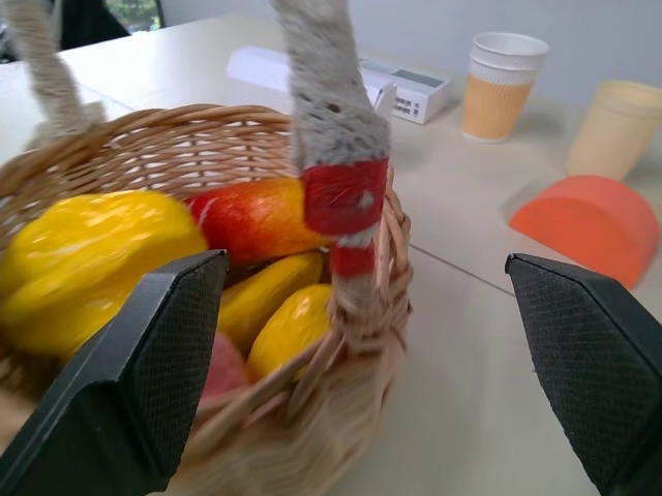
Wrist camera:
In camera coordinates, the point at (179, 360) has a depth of 7.3 centimeters.
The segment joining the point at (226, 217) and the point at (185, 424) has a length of 16.4 centimeters.
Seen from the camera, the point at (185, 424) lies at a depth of 7.4 centimeters.
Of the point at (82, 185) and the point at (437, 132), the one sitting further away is the point at (437, 132).
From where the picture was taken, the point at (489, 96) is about 40.8 centimeters away.
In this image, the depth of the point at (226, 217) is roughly 22.7 centimeters.
